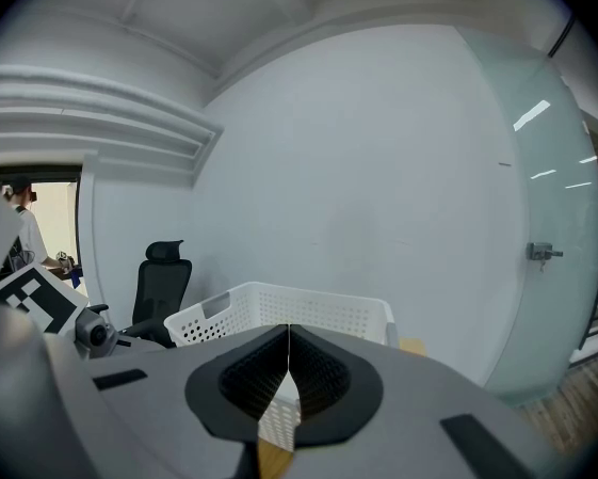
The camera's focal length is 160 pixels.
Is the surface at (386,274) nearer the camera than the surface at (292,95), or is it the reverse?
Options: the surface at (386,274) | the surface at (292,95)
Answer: the surface at (386,274)
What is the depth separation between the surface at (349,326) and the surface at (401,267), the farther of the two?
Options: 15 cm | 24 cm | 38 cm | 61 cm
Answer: 38 cm
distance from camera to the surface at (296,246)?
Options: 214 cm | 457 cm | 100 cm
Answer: 100 cm
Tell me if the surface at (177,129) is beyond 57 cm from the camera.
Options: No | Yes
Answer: Yes
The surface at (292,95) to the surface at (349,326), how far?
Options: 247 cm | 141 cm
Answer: 141 cm
